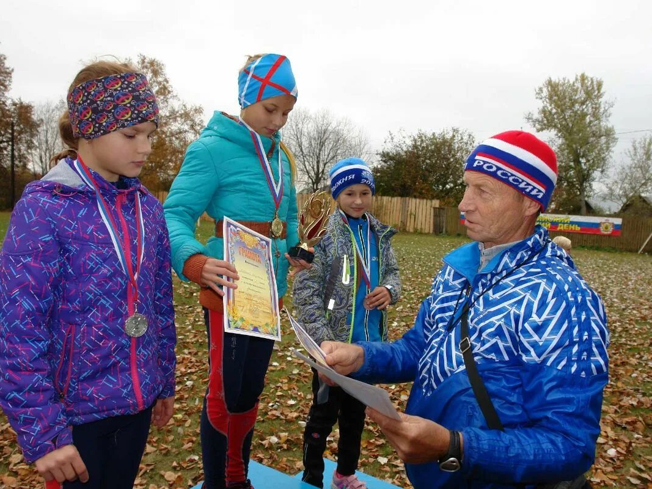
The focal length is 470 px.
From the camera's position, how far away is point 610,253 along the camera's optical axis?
27.2m

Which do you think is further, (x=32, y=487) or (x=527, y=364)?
(x=32, y=487)

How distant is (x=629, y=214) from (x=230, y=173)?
40.5 metres

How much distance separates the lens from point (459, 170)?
1478 inches

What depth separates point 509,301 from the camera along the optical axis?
67.6 inches

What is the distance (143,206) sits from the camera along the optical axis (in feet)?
7.51

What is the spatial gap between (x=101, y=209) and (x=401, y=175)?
122ft

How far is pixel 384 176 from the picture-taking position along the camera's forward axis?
38.9 metres

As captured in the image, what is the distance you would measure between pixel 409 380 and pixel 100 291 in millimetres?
1461

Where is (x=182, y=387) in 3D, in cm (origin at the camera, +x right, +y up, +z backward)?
(-174, -174, -579)

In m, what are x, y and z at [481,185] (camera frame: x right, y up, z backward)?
(0.65, 0.25, -1.96)

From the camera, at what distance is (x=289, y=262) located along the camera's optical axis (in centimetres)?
303

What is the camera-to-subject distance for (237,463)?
9.31 feet

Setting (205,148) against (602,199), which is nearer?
(205,148)

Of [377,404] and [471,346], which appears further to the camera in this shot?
[471,346]

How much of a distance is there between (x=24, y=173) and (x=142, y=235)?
48.3 m

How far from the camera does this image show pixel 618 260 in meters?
22.9

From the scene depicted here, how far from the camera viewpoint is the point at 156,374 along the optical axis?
7.40 ft

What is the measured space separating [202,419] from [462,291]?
1.75 meters

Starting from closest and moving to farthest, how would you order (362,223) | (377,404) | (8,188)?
(377,404), (362,223), (8,188)

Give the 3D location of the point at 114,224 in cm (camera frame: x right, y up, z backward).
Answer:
(-92, 9, -209)

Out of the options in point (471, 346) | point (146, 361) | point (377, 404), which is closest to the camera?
point (377, 404)

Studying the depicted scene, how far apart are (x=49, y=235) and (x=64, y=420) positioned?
0.71 meters
